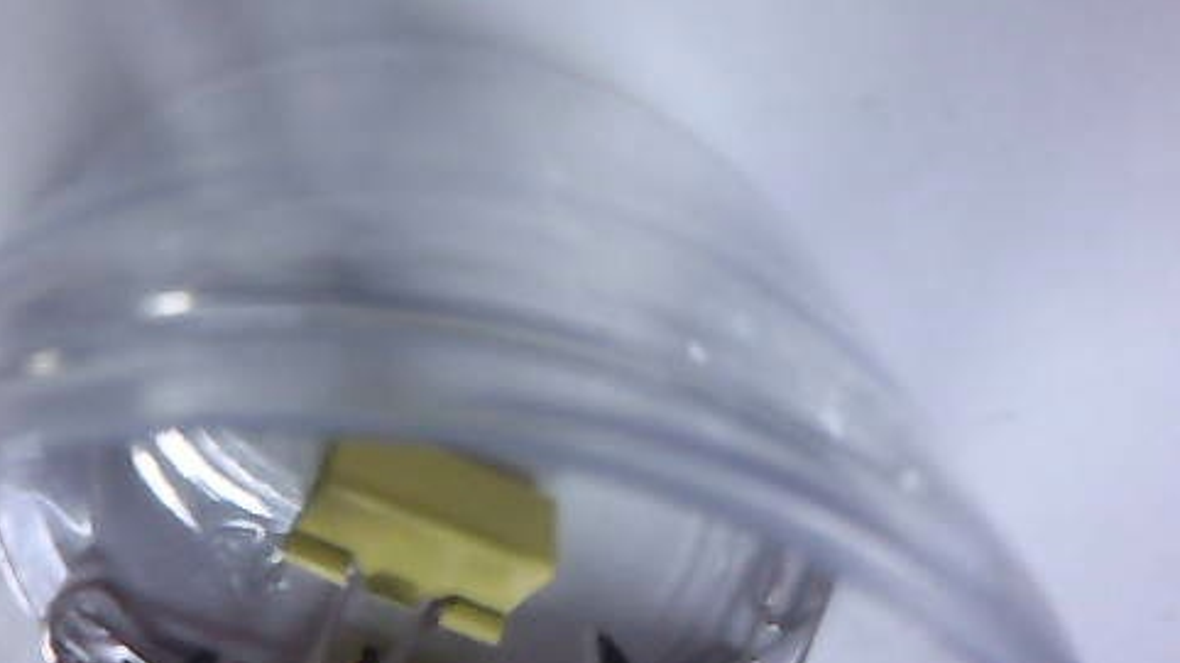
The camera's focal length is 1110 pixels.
Q1. Estimate the distance between the camera and the yellow clip at (429, 537). Measure in centimeters.
A1. 11.2

Q2. Does the yellow clip at (429, 537) measure less than 3 centimetres from side to side? (yes/no)
A2. yes

